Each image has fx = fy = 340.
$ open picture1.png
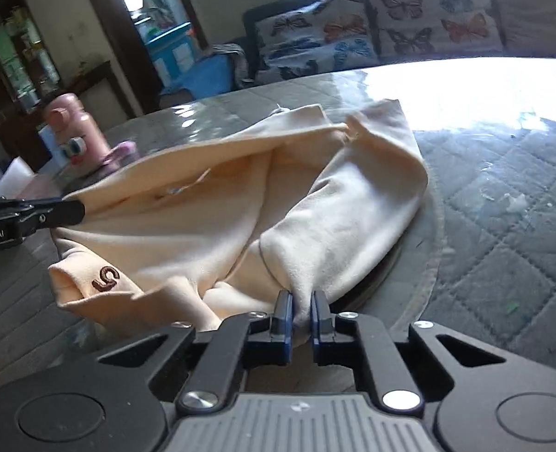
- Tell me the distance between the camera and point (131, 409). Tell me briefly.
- 52 millimetres from the camera.
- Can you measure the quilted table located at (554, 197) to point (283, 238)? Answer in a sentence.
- The distance is about 210 millimetres.
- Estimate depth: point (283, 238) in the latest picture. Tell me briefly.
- Estimated at 176 millimetres.
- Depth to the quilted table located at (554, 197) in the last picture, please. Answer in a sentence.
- The quilted table located at (554, 197) in the last picture sits about 199 millimetres away.
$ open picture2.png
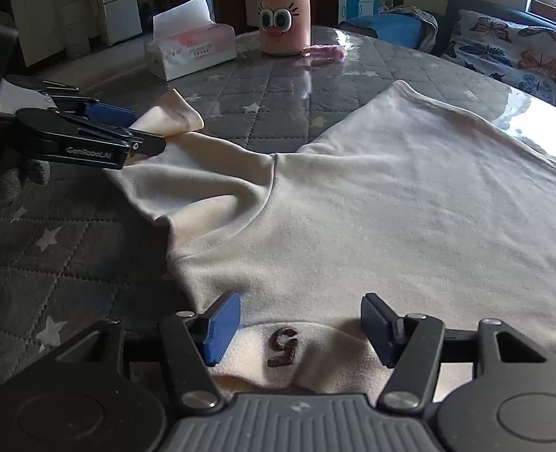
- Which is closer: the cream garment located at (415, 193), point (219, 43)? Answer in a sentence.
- The cream garment located at (415, 193) is in front.
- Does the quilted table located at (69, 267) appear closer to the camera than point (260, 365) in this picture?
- No.
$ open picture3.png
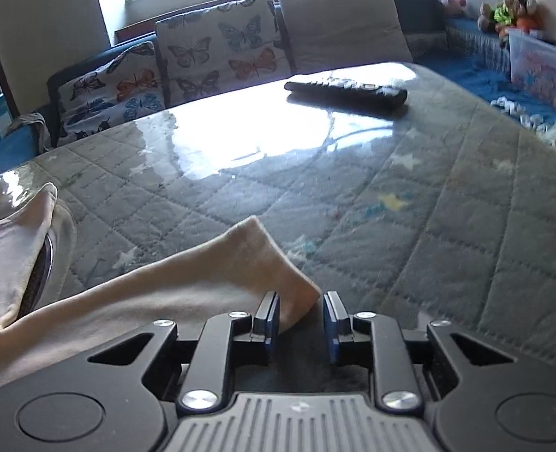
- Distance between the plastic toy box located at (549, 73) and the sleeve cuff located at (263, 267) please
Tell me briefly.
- Somewhere around 1338 millimetres.
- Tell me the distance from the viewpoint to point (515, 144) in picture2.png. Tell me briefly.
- About 283 millimetres.
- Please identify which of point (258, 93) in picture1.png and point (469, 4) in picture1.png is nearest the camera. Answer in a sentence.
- It's point (258, 93) in picture1.png.
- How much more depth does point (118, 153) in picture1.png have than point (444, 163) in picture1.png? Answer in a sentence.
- I'd say 275 millimetres.
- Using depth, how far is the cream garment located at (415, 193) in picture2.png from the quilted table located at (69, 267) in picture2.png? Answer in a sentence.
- They're about 259 millimetres apart.
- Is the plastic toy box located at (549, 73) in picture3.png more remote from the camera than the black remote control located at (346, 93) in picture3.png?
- Yes.
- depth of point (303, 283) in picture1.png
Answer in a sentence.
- The camera is 158 millimetres from point (303, 283) in picture1.png.
